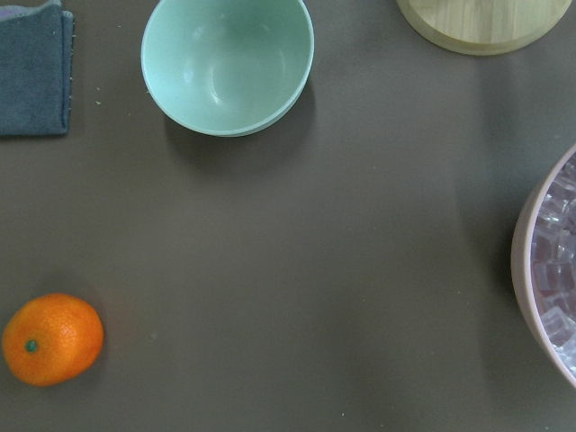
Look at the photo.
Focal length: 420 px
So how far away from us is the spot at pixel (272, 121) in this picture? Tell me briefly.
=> Looking through the camera, the spot at pixel (272, 121) is about 316mm away.
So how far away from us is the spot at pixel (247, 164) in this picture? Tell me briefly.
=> Looking through the camera, the spot at pixel (247, 164) is about 366mm away.
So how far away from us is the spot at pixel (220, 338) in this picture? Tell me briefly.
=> Looking through the camera, the spot at pixel (220, 338) is about 356mm away.
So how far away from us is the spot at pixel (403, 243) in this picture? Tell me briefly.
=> Looking through the camera, the spot at pixel (403, 243) is about 344mm away.
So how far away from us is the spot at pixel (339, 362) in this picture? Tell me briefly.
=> Looking through the camera, the spot at pixel (339, 362) is about 342mm away.
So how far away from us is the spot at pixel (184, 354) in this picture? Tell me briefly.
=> Looking through the camera, the spot at pixel (184, 354) is about 359mm away.
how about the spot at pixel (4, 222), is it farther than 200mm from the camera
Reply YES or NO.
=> YES.
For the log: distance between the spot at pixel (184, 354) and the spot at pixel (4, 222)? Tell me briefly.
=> Between the spot at pixel (184, 354) and the spot at pixel (4, 222), the distance is 214mm.
